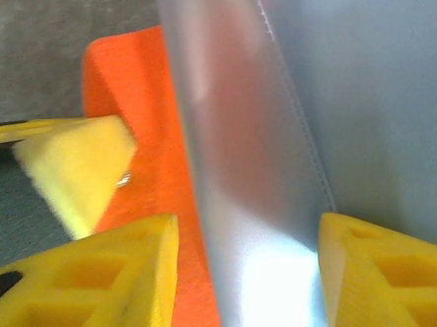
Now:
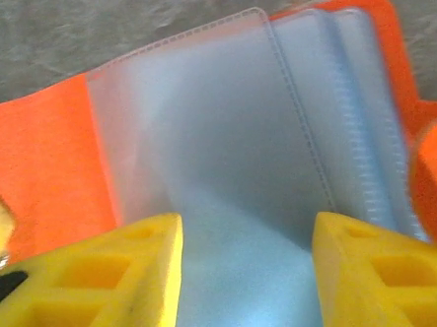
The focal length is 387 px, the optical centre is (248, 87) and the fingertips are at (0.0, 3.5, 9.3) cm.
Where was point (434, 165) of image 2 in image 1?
out of view
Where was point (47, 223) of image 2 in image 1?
[169, 148]
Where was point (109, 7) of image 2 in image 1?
out of view
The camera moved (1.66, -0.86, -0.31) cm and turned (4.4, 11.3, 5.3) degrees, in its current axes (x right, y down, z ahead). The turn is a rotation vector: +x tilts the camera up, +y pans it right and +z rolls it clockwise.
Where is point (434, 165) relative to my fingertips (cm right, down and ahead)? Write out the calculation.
In image 1: out of view, so can't triangulate
Depth ≈ 8.5 cm
Right of the camera = (x − centre x) × depth / focal length = (434 − 248) × 8.5 / 387 = 4.1 cm
Down from the camera = (y − centre y) × depth / focal length = (165 − 87) × 8.5 / 387 = 1.7 cm
Offset = (right, down, depth) − fingertips = (4.1, 1.7, 8.5) − (0.0, 3.5, 9.3) = (4.1, -1.8, -0.8) cm
Between the fingers? no
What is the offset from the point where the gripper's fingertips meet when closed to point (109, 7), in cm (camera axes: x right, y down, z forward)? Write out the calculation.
In image 1: out of view, so can't triangulate
Depth ≈ 12.5 cm
Right of the camera = (x − centre x) × depth / focal length = (109 − 248) × 12.5 / 387 = -4.5 cm
Down from the camera = (y − centre y) × depth / focal length = (7 − 87) × 12.5 / 387 = -2.6 cm
Offset = (right, down, depth) − fingertips = (-4.5, -2.6, 12.5) − (0.0, 3.5, 9.3) = (-4.5, -6.1, 3.2) cm
Between the fingers? no
